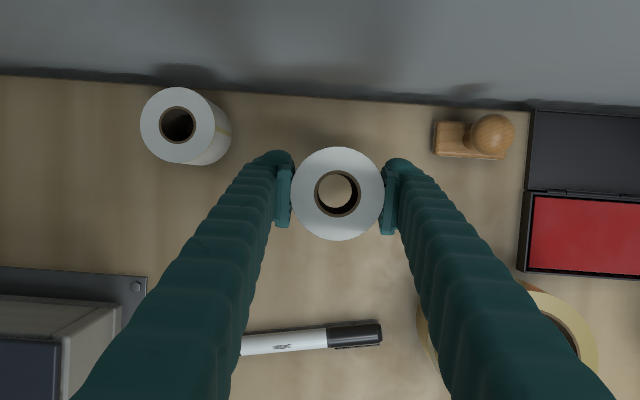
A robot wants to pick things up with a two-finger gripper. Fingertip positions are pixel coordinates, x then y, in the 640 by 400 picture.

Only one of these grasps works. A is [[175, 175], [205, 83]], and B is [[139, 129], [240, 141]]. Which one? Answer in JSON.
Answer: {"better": "B", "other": "blocked"}

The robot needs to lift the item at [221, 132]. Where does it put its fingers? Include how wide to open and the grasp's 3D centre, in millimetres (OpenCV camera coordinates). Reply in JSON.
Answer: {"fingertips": [[137, 136], [243, 126]], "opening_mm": 89, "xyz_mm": [-108, -57, 367]}

